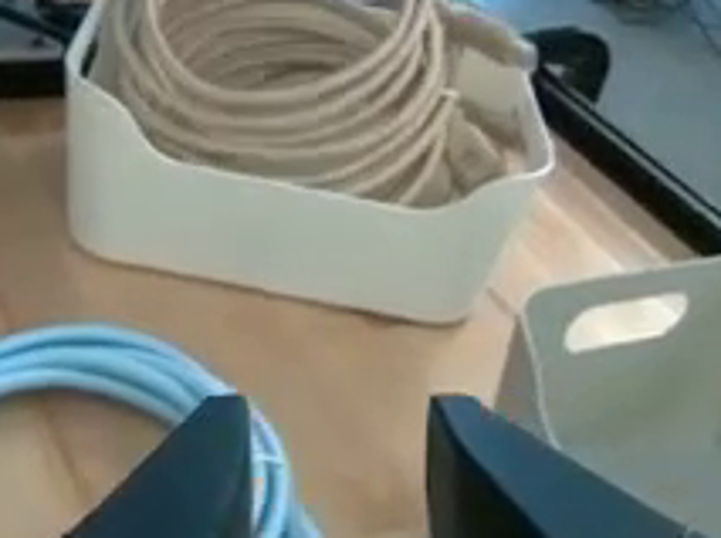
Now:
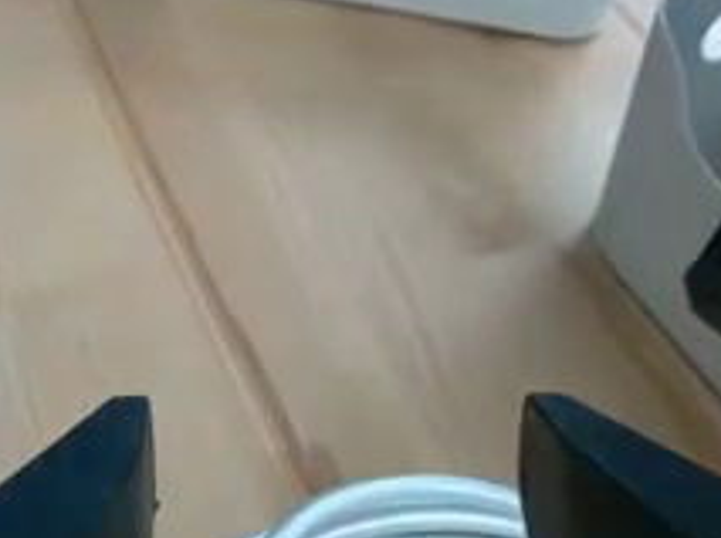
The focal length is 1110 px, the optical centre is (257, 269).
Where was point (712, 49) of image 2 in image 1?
[573, 341]
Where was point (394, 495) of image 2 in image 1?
out of view
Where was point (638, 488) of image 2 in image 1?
on the gripper
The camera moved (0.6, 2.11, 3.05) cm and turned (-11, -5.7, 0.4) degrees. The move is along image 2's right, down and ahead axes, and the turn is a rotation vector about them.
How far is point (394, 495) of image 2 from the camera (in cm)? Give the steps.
In image 1: out of view, so can't triangulate
Estimated depth: about 26.4 cm
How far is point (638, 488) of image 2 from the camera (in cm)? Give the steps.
In image 1: it moves with the camera, so can't triangulate
Estimated depth: about 8.8 cm
